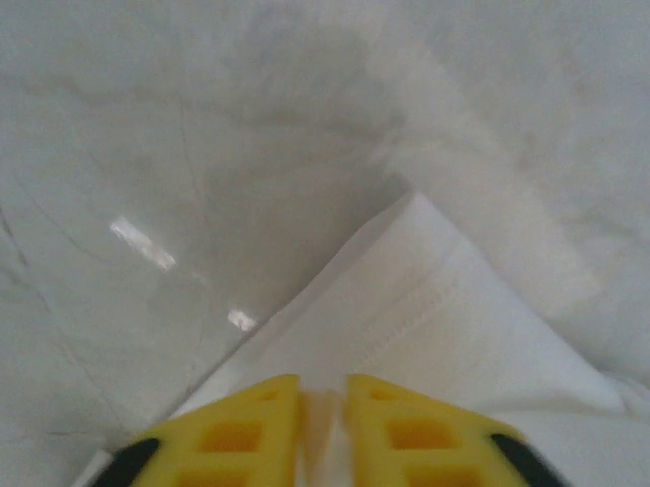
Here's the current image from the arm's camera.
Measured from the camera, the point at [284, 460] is 6 centimetres away.
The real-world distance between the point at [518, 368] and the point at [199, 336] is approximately 9 centimetres.
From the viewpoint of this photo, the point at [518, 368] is 11 centimetres away.
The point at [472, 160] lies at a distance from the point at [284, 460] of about 8 centimetres.
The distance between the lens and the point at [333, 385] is 11 centimetres.
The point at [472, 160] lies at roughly 10 centimetres from the camera.
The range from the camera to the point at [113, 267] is 10 centimetres.
